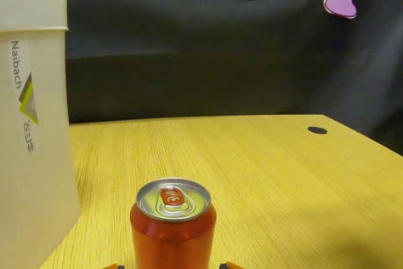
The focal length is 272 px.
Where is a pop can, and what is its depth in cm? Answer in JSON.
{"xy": [173, 241], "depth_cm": 16.1}
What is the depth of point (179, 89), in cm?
59.6
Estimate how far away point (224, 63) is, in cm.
57.8
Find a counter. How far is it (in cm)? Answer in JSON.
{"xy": [366, 205], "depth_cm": 32.8}
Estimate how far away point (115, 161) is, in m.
0.446
